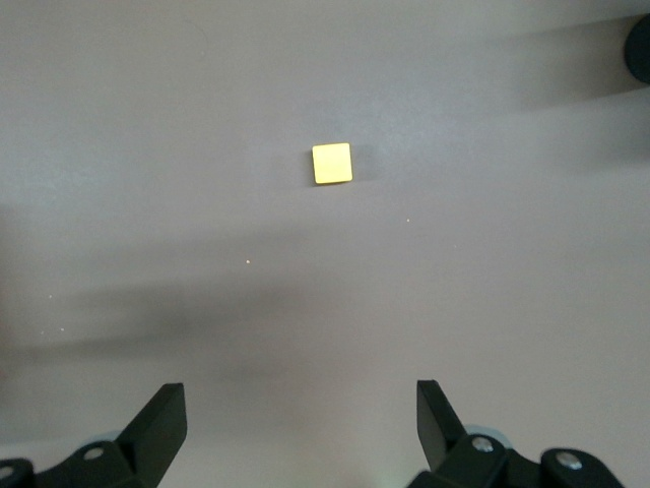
### From the camera, how far is point (183,324)?
605 mm.

### depth of point (146,243)
584 mm.

### Work out how far point (370,151) is from point (146,243).
356 mm.

### Quick one: depth of point (17,80)?
545 mm.

### depth from camera for point (412,135)
556 mm.

### How far into the scene is point (283,233), counting from the camera?
581 mm.

### What distance is point (136,424) from the camera at?
121 mm.

### Distance of point (370,151) from the lens?
561 mm.

